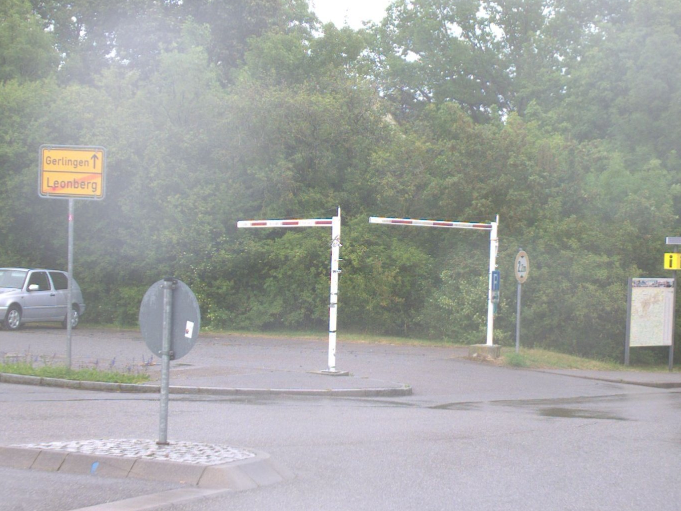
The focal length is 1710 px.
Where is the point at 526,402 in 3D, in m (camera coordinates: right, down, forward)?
(2.50, 1.96, 23.09)

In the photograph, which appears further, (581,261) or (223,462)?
(581,261)

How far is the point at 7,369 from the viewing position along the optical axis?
2188 centimetres

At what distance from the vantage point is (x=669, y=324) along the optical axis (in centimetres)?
3836

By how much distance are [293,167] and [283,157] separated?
730 mm

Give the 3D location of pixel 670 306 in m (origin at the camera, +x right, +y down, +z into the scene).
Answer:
(7.36, 1.13, 38.33)

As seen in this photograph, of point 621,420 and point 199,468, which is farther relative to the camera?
point 621,420

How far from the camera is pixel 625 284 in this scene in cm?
3877

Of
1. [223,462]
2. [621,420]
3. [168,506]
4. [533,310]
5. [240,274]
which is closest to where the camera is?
[168,506]

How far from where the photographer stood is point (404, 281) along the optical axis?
40001mm

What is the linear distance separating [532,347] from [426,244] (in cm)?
904

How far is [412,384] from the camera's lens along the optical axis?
78.8ft

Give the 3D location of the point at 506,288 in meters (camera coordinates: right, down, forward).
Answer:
(3.13, 0.61, 32.35)

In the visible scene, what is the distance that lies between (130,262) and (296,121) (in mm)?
5536

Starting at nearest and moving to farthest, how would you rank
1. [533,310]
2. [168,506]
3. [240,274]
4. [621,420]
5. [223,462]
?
[168,506], [223,462], [621,420], [533,310], [240,274]

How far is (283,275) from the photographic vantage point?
135 feet

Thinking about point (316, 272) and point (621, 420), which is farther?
point (316, 272)

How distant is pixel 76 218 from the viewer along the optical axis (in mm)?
42979

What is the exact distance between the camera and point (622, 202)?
4576cm

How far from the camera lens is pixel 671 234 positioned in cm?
4121

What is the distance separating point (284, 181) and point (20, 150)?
6533 mm

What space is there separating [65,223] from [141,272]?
2.40 m

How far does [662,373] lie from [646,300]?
4417 mm
